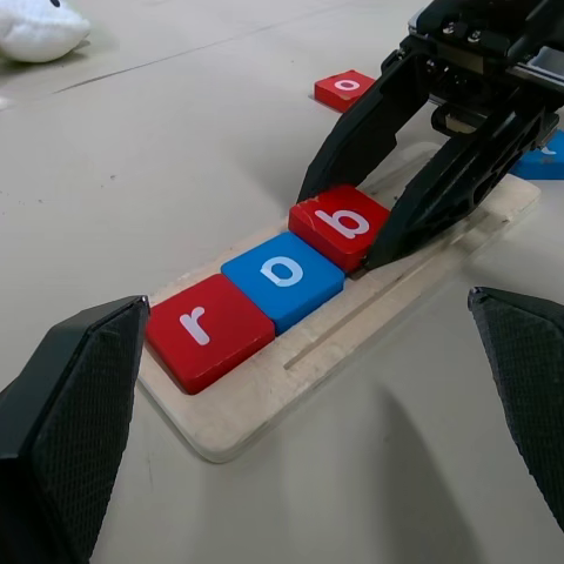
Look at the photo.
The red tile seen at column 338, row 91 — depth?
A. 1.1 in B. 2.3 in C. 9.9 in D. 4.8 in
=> C
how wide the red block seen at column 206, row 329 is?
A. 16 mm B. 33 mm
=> B
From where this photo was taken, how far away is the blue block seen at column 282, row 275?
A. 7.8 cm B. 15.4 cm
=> B
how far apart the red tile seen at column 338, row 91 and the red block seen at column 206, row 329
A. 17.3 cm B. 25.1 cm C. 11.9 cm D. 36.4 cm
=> A
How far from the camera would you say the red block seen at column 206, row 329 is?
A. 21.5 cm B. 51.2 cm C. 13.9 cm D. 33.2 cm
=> C
